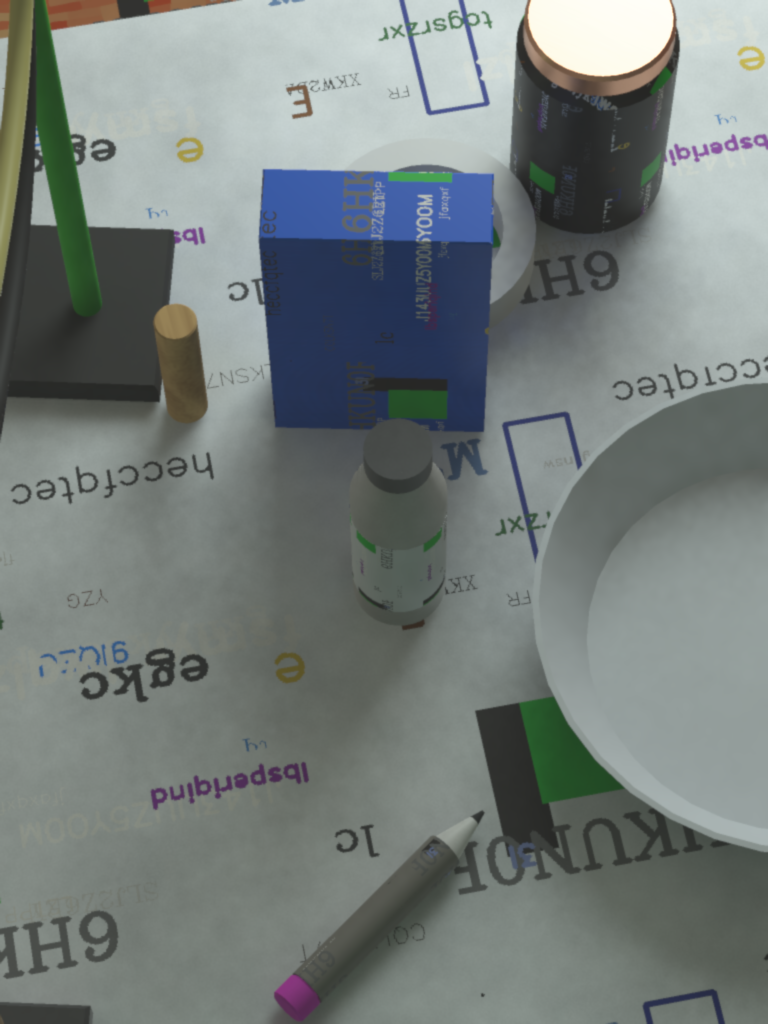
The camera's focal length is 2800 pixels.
Give the depth of the box relative to the camera.
It's roughly 4.1 feet from the lens.
Estimate the distance between the camera and the bottle.
The depth is 4.0 feet.
The bottle at column 398, row 525 from the cylinder at column 181, row 362, distance?
Approximately 0.5 feet.
